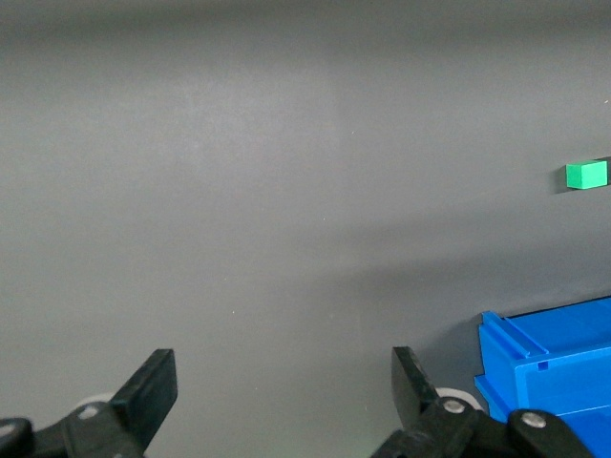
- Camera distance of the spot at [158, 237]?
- 57.7 cm
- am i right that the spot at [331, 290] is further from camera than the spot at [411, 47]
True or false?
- True
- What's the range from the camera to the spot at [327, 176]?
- 55.8 cm
